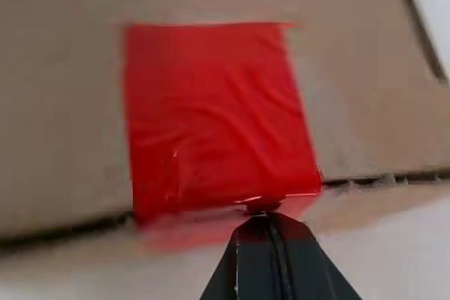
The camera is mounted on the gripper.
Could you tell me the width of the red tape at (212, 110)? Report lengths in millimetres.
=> about 42 mm
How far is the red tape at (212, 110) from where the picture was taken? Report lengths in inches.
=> about 3.5 in
